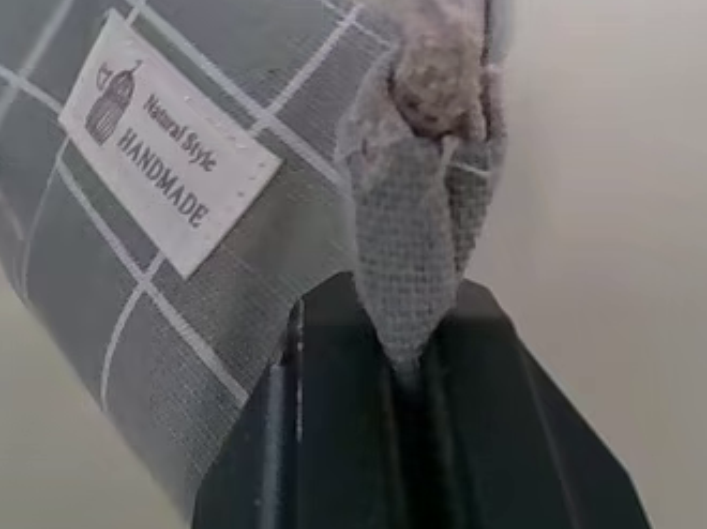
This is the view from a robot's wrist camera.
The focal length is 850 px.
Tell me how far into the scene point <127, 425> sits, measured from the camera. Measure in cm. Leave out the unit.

13.9

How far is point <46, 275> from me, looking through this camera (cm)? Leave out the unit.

16.4

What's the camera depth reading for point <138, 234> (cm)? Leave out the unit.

14.4

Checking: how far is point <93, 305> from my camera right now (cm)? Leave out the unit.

15.0

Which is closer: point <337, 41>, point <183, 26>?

point <337, 41>

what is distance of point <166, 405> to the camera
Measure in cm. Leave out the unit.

13.2

